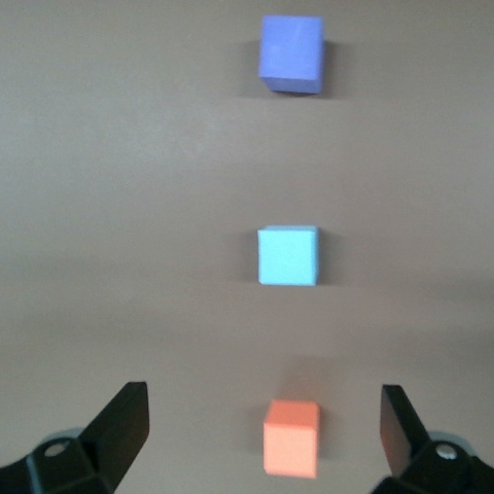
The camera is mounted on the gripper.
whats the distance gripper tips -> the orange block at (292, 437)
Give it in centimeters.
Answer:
The Euclidean distance from the gripper fingertips to the orange block at (292, 437) is 35.3 cm.
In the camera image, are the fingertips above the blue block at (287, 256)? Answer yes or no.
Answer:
No.
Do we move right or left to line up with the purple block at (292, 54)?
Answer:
The purple block at (292, 54) lies to the gripper's right.
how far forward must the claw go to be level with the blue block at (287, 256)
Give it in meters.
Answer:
The axial distance from the jaws to the blue block at (287, 256) is 0.276 m.
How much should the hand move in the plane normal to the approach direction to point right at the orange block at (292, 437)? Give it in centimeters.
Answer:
The sideways and vertical offset from the gripper's axis to the orange block at (292, 437) is 1.1 cm to the right and 20.1 cm down.
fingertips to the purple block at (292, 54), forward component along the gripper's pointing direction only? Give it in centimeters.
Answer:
The remaining forward travel before the fingers are even with the purple block at (292, 54) is 26.9 cm.
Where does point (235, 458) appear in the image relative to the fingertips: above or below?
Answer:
Point (235, 458) appears below the fingertips in the image.
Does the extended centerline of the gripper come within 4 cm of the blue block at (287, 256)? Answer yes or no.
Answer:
Yes
